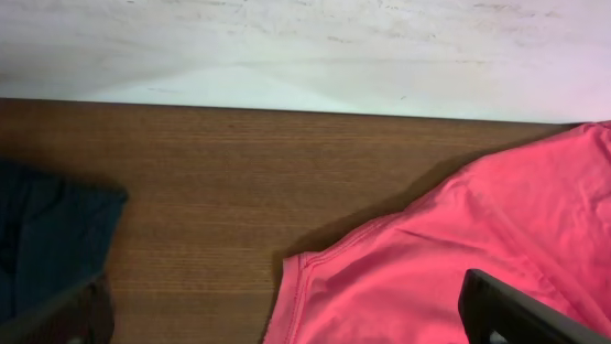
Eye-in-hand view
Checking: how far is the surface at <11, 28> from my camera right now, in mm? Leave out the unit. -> 187
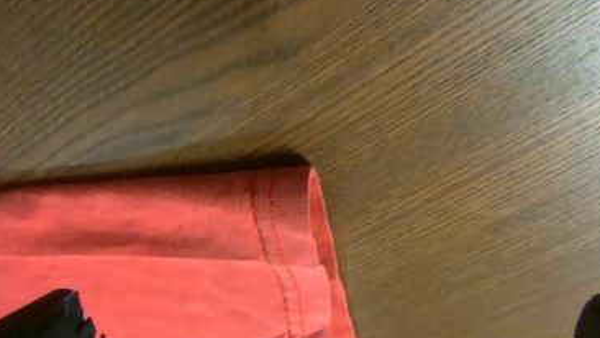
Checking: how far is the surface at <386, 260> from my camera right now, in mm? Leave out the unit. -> 211
